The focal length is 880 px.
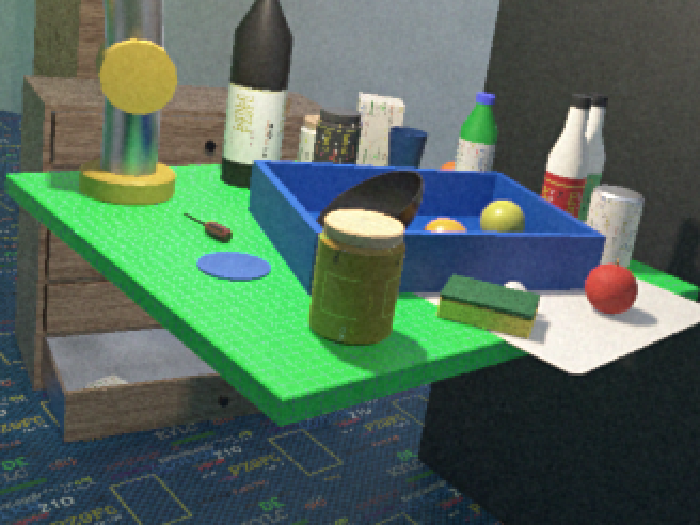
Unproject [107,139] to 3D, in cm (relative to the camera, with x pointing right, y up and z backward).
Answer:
(-32.4, 16.7, -123.2)

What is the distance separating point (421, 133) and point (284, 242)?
1.617ft

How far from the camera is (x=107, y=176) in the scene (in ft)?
4.035

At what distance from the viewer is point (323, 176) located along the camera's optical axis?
50.69 inches

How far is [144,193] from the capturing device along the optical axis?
123.1 centimetres

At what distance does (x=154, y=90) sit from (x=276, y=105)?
214 millimetres

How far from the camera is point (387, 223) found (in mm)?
913

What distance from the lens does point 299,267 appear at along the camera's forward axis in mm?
1051

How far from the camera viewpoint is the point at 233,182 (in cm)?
138.3

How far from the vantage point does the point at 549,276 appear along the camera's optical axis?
3.700 ft

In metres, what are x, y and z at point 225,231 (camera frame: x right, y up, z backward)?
(-0.154, 0.040, -1.136)

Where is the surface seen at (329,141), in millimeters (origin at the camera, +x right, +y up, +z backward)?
(-30, 185, -1354)

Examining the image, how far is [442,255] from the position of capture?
3.484 feet

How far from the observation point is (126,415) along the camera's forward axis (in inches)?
81.46

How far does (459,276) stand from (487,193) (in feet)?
1.213
